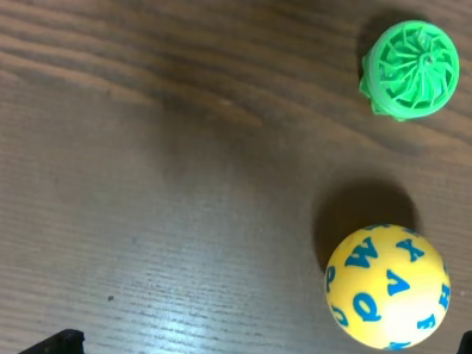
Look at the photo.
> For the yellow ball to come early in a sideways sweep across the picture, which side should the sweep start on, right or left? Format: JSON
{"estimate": "right"}
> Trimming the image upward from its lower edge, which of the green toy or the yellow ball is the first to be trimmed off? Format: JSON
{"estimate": "the yellow ball"}
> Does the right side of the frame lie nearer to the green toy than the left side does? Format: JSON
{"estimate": "yes"}
